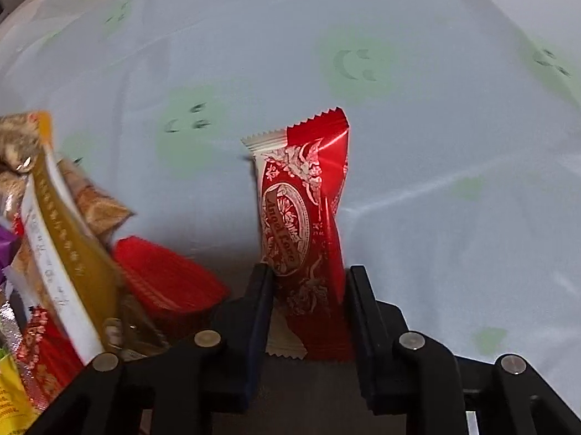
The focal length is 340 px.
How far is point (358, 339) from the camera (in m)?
0.082
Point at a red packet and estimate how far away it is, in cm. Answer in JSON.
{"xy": [299, 161], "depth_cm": 12.5}
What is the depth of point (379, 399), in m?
0.064
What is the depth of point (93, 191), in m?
0.149
